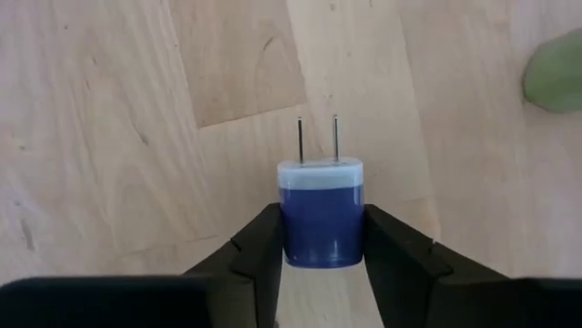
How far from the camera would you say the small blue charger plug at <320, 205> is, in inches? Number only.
3.6
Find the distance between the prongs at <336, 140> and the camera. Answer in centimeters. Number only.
12.5
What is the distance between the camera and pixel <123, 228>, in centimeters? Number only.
12.3
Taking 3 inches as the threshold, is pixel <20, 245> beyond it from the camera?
Yes
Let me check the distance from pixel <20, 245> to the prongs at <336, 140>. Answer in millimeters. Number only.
138
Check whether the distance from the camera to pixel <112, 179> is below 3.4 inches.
No
